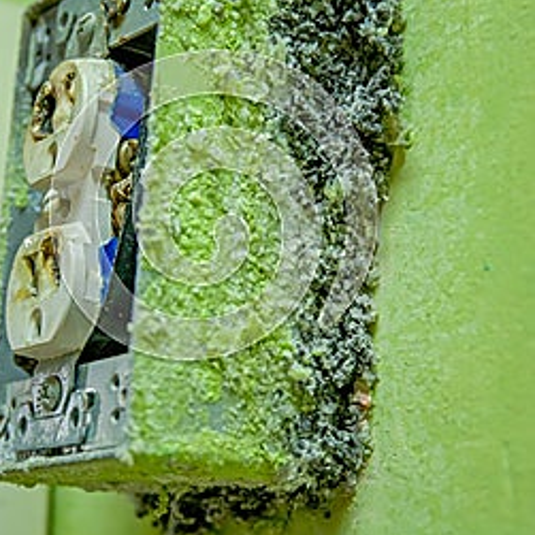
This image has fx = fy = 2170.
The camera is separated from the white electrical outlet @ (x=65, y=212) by 487 mm.
